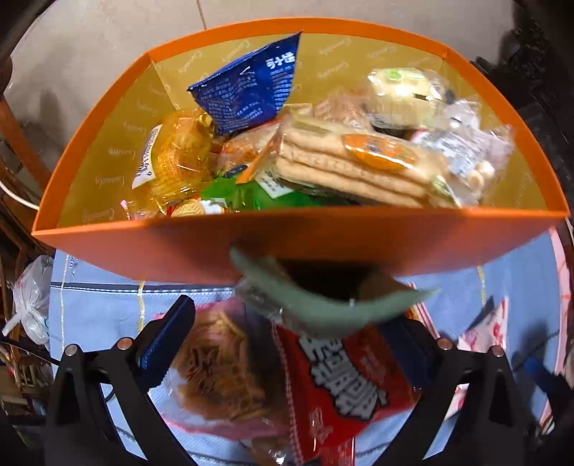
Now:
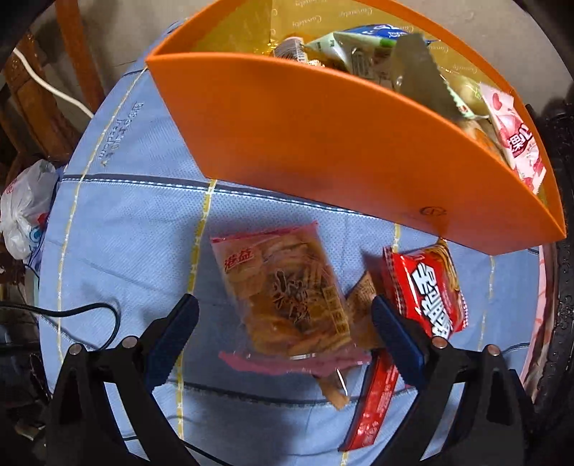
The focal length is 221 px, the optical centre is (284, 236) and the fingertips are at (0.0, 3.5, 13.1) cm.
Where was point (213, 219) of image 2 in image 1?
[148, 316]
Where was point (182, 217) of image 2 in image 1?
[128, 316]
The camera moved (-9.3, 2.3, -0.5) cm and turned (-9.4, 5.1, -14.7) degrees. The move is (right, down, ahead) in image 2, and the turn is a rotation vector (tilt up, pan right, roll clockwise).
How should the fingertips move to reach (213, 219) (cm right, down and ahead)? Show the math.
In image 1: (148, 316)
Lens distortion: too large to triangulate
Depth by eye ≈ 15.9 cm
Right of the camera ≈ -5.3 cm
Down from the camera ≈ -1.3 cm
Offset = (right, down, depth) - fingertips = (-5.3, -1.3, 15.9) - (0.0, 3.5, 13.1) = (-5.3, -4.8, 2.8) cm
If I closed now, would that point be between the fingertips? no
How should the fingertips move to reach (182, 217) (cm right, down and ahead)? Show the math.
In image 1: (128, 316)
Lens distortion: too large to triangulate
Depth by eye ≈ 15.7 cm
Right of the camera ≈ -7.9 cm
Down from the camera ≈ -1.5 cm
Offset = (right, down, depth) - fingertips = (-7.9, -1.5, 15.7) - (0.0, 3.5, 13.1) = (-7.9, -5.0, 2.6) cm
If I closed now, would that point be between the fingertips? no
